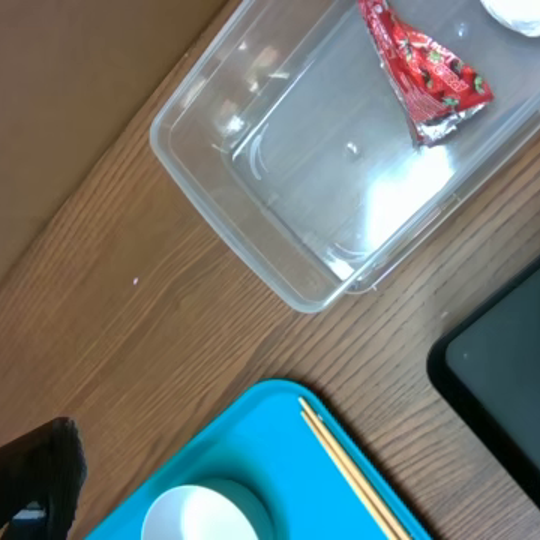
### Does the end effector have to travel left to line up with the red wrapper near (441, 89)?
No

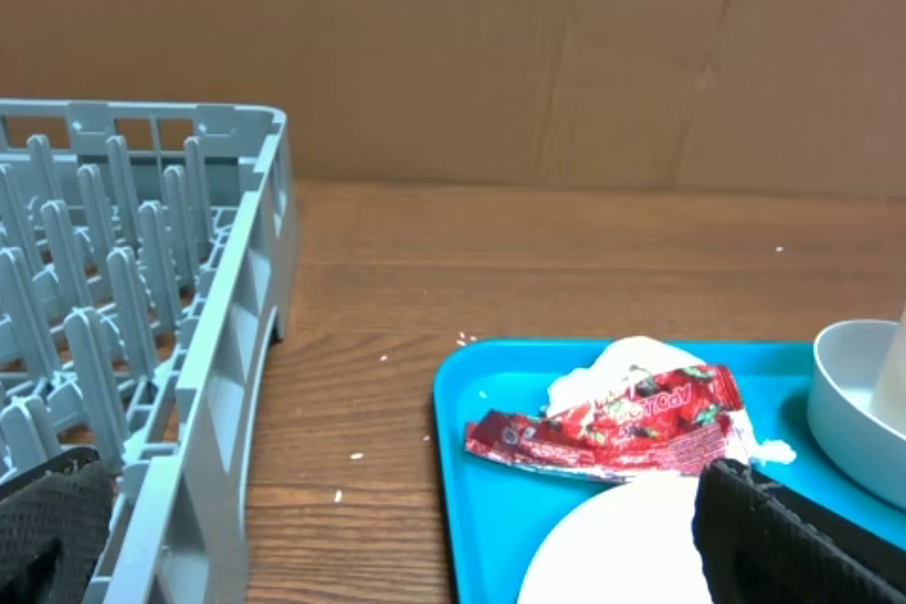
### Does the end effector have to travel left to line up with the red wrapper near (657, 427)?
No

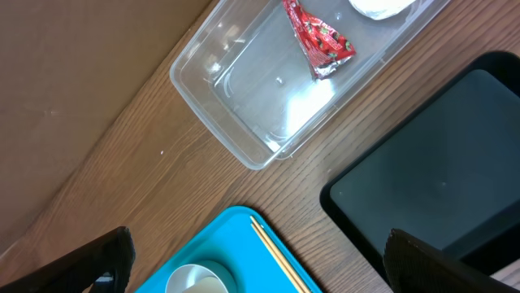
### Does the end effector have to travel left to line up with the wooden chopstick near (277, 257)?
No

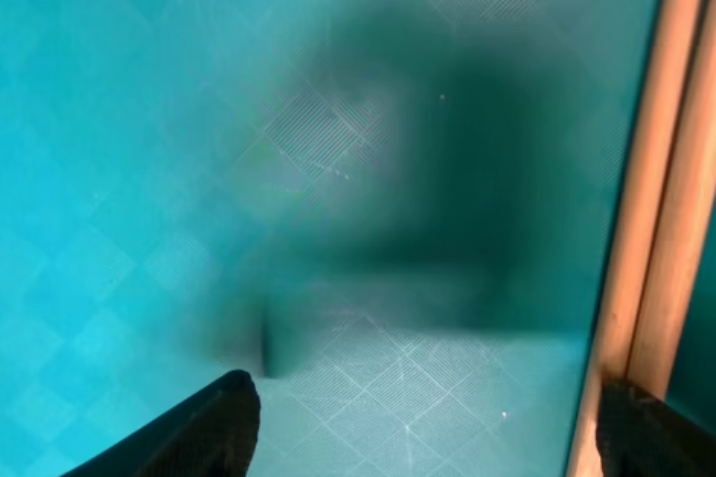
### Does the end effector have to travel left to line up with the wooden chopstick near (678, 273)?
No

